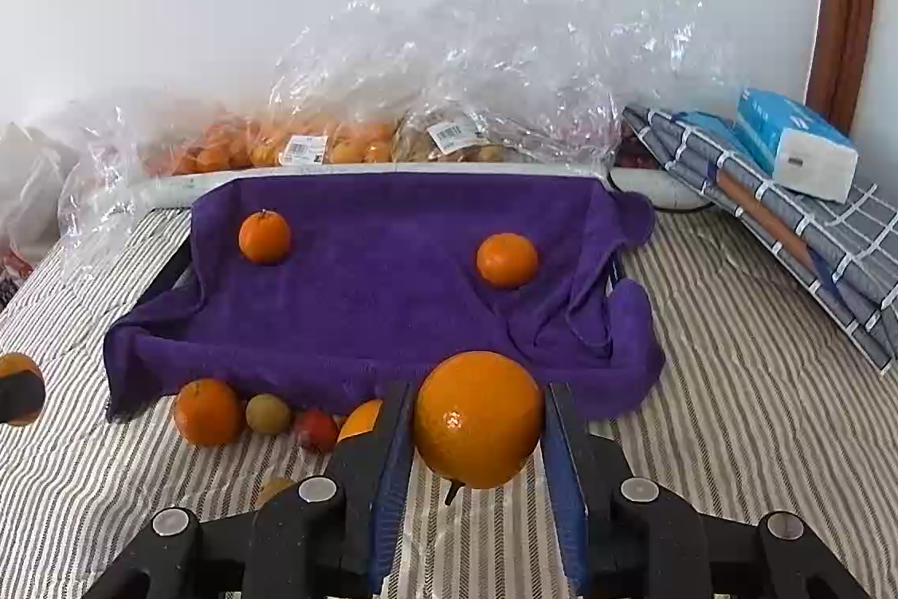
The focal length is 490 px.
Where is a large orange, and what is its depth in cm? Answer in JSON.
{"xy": [479, 407], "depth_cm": 10.2}
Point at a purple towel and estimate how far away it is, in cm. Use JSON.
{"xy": [378, 292], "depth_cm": 33.4}
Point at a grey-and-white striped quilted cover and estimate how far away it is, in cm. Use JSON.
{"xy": [762, 414], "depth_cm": 24.6}
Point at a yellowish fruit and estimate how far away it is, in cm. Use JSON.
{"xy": [267, 411], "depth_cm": 24.3}
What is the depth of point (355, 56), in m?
0.480
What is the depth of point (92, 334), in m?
0.312
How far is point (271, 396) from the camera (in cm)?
24.9
